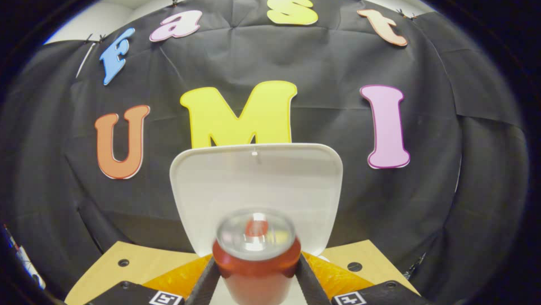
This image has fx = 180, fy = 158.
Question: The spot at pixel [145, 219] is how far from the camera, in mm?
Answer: 506 millimetres.

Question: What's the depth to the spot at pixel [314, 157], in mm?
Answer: 175 millimetres.

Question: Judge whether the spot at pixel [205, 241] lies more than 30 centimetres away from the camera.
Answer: No.

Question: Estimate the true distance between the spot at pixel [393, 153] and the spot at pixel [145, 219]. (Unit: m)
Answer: 0.91 metres.

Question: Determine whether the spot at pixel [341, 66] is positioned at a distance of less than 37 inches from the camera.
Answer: Yes.

